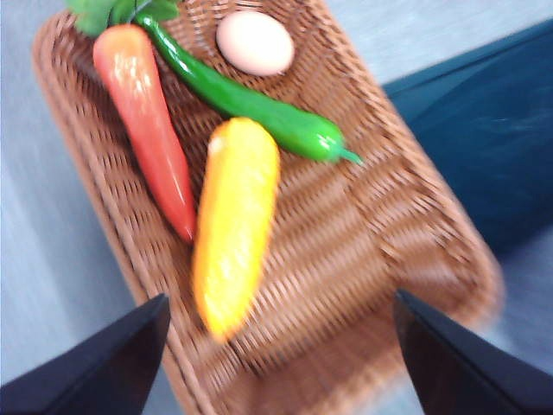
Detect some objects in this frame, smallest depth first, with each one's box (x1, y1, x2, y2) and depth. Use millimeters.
1. yellow toy vegetable: [193, 118, 280, 342], 247 mm
2. red toy chili pepper: [93, 24, 195, 242], 251 mm
3. brown wicker basket: [34, 0, 502, 415], 271 mm
4. green toy chili pepper: [133, 12, 361, 163], 275 mm
5. pink egg: [216, 11, 294, 76], 288 mm
6. dark blue cloth: [385, 20, 553, 253], 343 mm

